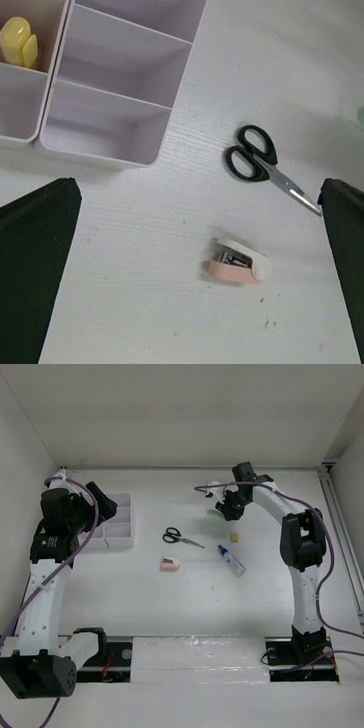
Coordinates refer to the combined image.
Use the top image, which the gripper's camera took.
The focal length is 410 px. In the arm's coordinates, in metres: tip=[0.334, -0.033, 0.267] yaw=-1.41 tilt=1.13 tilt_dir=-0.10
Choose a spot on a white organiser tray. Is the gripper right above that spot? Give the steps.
White organiser tray: at (73, 3)
Spot straight below the gripper: (76, 204)
Error right in the picture ≈ -0.029 m
Error up in the picture ≈ 0.133 m
Picture right, in the arm's axes = (cos(yaw), sin(yaw)) = (cos(-1.41), sin(-1.41)) = (0.160, -0.987)
Picture up, in the arm's axes = (-sin(yaw), cos(yaw)) = (0.987, 0.160)
Move = error right · picture right + error up · picture up = -0.029 · (0.160, -0.987) + 0.133 · (0.987, 0.160) = (0.127, 0.050) m
Target = tip + move = (0.334, -0.033) + (0.127, 0.050) = (0.461, 0.017) m
Length of the move = √(0.127² + 0.050²) = 0.136 m
Lined up (within 0.02 m)? 0.136 ≥ 0.02, so no
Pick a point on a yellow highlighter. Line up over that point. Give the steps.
Yellow highlighter: at (19, 42)
Spot straight below the gripper: (76, 204)
Error right in the picture ≈ -0.061 m
Error up in the picture ≈ 0.097 m
Picture right, in the arm's axes = (cos(yaw), sin(yaw)) = (cos(-1.41), sin(-1.41)) = (0.160, -0.987)
Picture up, in the arm's axes = (-sin(yaw), cos(yaw)) = (0.987, 0.160)
Move = error right · picture right + error up · picture up = -0.061 · (0.160, -0.987) + 0.097 · (0.987, 0.160) = (0.086, 0.076) m
Target = tip + move = (0.334, -0.033) + (0.086, 0.076) = (0.420, 0.043) m
Length of the move = √(0.086² + 0.076²) = 0.115 m
Lined up to begin with (within 0.02 m)? 0.115 ≥ 0.02, so no
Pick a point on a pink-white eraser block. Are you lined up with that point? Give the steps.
Pink-white eraser block: at (240, 264)
Spot straight below the gripper: (76, 204)
Error right in the picture ≈ 0.167 m
Error up in the picture ≈ -0.062 m
Picture right, in the arm's axes = (cos(yaw), sin(yaw)) = (cos(-1.41), sin(-1.41)) = (0.160, -0.987)
Picture up, in the arm's axes = (-sin(yaw), cos(yaw)) = (0.987, 0.160)
Move = error right · picture right + error up · picture up = 0.167 · (0.160, -0.987) + (-0.062) · (0.987, 0.160) = (-0.034, -0.175) m
Target = tip + move = (0.334, -0.033) + (-0.034, -0.175) = (0.300, -0.208) m
Length of the move = √((-0.034)² + (-0.175)²) = 0.178 m
Lined up (within 0.02 m)? 0.178 ≥ 0.02, so no
